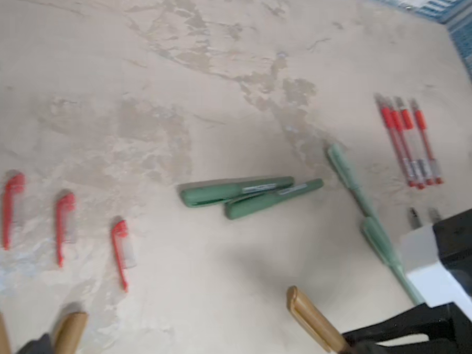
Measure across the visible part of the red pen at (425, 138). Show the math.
True size ≈ 13.8 cm
Endpoints: (415, 99), (438, 183)
Size in pixels = √((438 − 415)² + (183 − 99)²) = 87 px
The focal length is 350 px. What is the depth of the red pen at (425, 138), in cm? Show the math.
Distance = focal length × true size / size in pixels = 350 × 13.8 / 87 = 55.5 cm
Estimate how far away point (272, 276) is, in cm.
33.9
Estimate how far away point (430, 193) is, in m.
0.512
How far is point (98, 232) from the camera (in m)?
0.282
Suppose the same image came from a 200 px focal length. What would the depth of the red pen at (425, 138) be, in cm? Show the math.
Distance = focal length × true size / size in pixels = 200 × 13.8 / 87 = 31.7 cm
